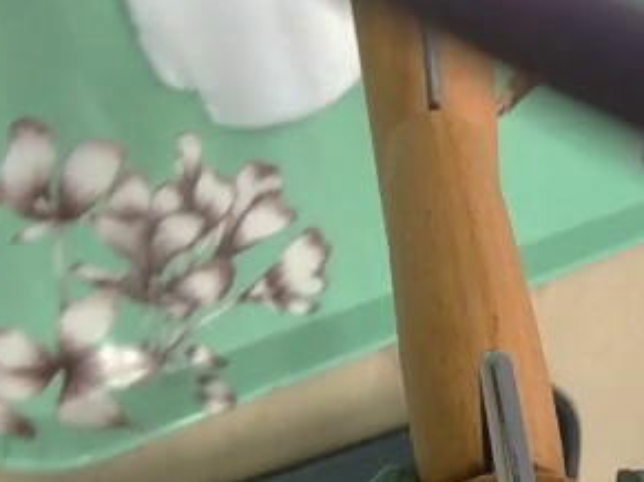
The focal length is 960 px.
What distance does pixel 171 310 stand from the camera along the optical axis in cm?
31.0

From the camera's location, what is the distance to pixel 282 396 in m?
0.34

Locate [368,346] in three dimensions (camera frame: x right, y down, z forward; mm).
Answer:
(18, 38, 355)

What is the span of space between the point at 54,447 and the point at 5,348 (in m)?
0.03

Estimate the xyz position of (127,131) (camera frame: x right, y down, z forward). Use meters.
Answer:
(-0.052, -0.030, 0.291)

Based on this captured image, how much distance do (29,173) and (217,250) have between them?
0.06 meters

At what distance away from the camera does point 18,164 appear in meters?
0.28

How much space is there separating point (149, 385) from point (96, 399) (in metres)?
0.02

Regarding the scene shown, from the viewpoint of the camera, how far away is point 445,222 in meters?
0.14

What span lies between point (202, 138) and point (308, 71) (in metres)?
0.04

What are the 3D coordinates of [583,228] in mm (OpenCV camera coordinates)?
(114, -6, 412)

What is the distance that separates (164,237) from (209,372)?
0.156 feet

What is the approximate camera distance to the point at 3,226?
27.7 cm

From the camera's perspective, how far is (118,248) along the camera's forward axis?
29.6 cm

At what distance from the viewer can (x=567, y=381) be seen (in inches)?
17.02

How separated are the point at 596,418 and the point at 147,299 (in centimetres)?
24.4

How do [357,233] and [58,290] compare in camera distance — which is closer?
[58,290]

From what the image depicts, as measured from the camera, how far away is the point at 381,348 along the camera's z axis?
36.2 centimetres

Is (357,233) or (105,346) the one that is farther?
(357,233)

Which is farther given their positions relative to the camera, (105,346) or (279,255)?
(279,255)

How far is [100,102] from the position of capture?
285 millimetres
